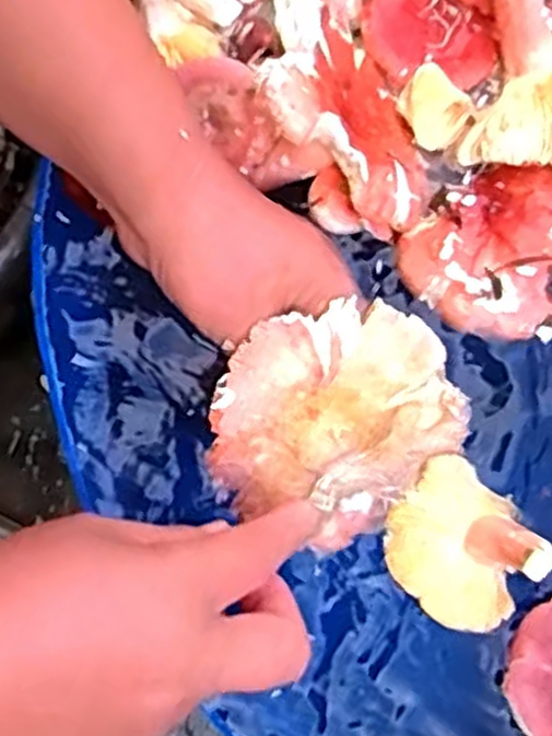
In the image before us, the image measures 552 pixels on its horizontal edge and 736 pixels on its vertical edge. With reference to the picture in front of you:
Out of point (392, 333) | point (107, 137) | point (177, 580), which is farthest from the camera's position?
point (392, 333)

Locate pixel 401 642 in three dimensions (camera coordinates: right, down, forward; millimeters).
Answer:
(52, 114, 350)

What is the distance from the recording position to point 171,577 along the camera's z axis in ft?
0.911

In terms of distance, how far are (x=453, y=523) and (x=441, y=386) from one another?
6.1 cm

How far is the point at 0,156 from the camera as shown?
0.576 metres

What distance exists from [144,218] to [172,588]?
150 millimetres

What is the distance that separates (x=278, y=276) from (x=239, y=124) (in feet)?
0.260

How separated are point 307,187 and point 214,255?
2.90 inches

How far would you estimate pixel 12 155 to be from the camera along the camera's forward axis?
0.582 meters

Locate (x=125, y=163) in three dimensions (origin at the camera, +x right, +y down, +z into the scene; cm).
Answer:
(-5.8, -7.8, 32.9)

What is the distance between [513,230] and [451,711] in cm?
20.7

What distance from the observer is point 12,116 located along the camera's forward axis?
1.093 ft

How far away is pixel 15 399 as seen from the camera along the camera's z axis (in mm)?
571

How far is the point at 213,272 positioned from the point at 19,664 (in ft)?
0.553

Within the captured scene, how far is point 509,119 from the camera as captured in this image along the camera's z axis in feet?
1.262

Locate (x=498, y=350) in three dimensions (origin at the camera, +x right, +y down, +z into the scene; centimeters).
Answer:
(10.0, -0.8, 38.3)

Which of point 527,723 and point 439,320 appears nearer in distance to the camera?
point 527,723

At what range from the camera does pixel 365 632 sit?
0.350 metres

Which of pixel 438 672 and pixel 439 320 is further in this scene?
pixel 439 320

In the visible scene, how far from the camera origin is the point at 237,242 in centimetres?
34.8

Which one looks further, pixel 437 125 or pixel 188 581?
pixel 437 125

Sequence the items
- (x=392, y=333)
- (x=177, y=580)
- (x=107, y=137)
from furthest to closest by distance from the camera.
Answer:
(x=392, y=333), (x=107, y=137), (x=177, y=580)

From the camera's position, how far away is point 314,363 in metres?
0.367
